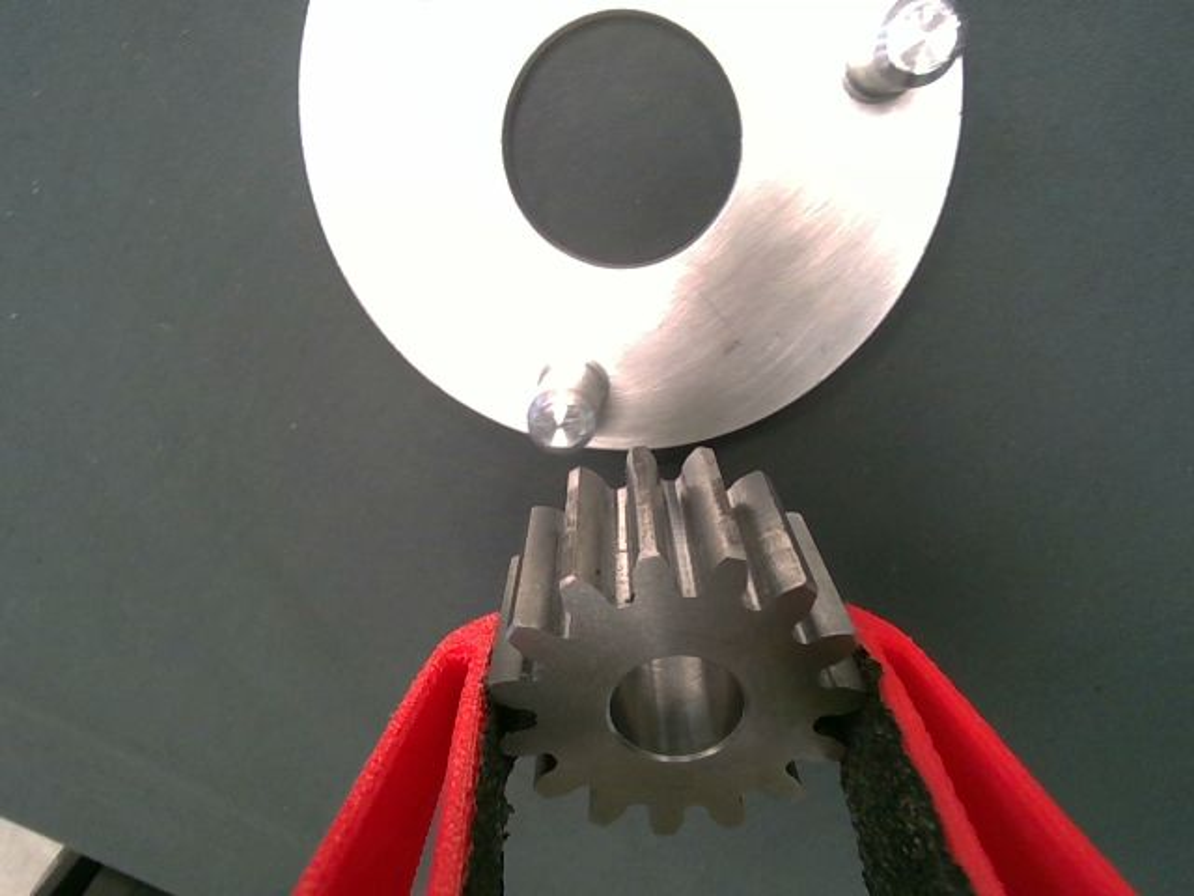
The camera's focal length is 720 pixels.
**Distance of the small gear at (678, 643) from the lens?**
7.4 centimetres.

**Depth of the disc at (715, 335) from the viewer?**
16.0 centimetres.

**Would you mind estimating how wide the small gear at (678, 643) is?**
3.8 centimetres.

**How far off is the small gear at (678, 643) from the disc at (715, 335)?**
10.0 centimetres.

